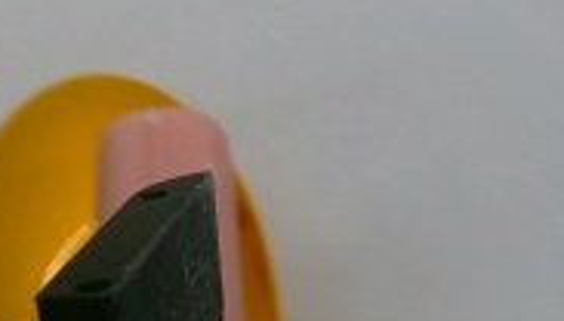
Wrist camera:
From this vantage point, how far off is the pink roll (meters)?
0.177
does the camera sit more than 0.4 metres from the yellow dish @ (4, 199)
no
